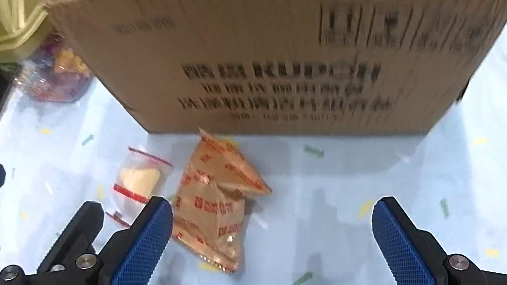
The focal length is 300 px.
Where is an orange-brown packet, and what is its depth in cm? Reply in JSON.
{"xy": [220, 200], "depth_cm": 17.2}
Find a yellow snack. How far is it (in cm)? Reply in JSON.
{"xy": [139, 180], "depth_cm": 21.1}
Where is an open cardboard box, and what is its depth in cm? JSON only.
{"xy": [278, 34], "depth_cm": 12.7}
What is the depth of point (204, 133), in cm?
20.1
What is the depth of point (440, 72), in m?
0.14
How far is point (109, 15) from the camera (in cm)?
11.7
